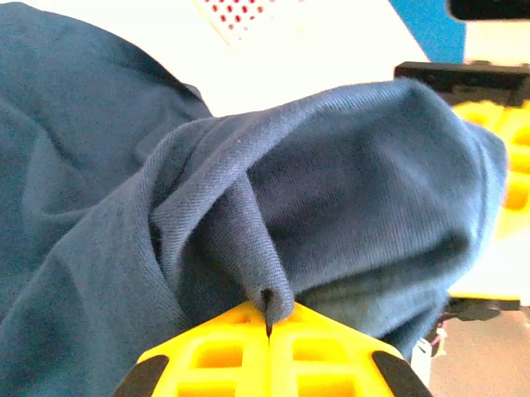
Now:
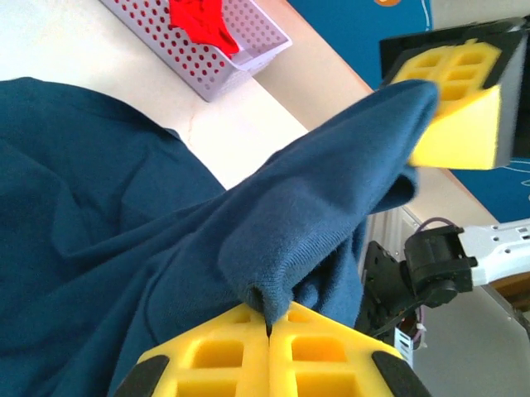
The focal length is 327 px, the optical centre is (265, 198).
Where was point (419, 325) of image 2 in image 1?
[440, 330]
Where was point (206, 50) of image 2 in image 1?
out of view
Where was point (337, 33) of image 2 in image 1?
out of view
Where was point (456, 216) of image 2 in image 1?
hidden
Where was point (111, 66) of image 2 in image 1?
[127, 0]
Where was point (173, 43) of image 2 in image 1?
out of view
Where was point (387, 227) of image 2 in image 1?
hidden
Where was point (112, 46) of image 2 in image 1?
out of view
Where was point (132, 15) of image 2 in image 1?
out of view
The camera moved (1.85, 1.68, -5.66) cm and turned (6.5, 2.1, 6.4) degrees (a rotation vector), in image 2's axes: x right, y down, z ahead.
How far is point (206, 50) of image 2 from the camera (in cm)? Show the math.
Match in image 1: out of view, so can't triangulate
Depth ≈ 45.6 cm
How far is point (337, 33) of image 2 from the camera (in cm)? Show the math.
Match in image 1: out of view, so can't triangulate
Depth ≈ 61.0 cm
